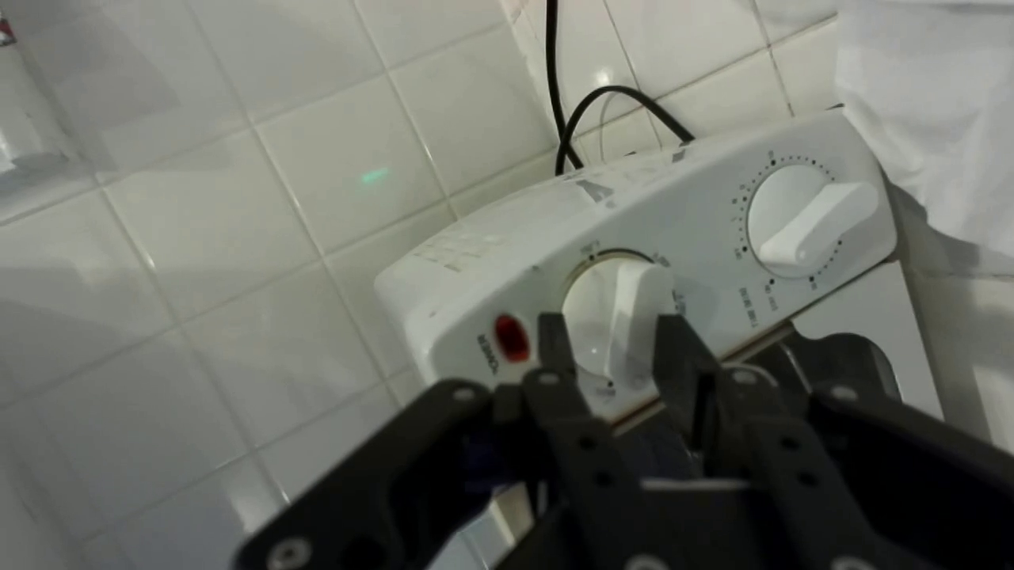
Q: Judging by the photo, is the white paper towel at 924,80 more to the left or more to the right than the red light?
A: Right.
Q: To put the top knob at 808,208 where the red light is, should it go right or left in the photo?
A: Left.
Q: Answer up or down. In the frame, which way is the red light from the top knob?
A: Down.
